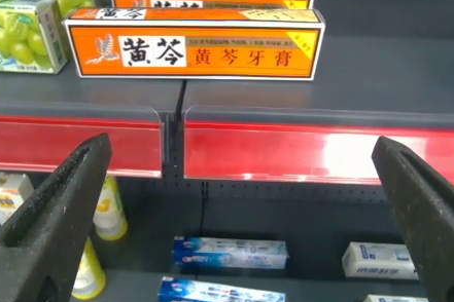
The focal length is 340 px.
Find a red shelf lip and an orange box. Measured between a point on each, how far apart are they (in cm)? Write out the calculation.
Red shelf lip: pixel (237, 151), depth ≈ 24.3 cm
Orange box: pixel (200, 43), depth ≈ 25.4 cm
Offset across the image ≈ 8.7 cm
Depth offset = 25.4 - 24.3 = 1.1 cm
Straight-line distance = √(offset across the image² + depth offset²) = √(8.7² + 1.1²) = 8.8 cm
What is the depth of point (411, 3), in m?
0.438
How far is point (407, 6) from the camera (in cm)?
42.6
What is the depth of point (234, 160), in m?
0.246
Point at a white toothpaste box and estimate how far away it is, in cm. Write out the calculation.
Position in the image: (374, 260)
Edges: (380, 277), (381, 243)
Size in pixels = √((381 - 380)² + (277 - 243)²) = 34 px
Physical size ≈ 6.0 cm
Distance = focal length · physical size / size in pixels = 340 · 6.0 / 34 = 60.0 cm
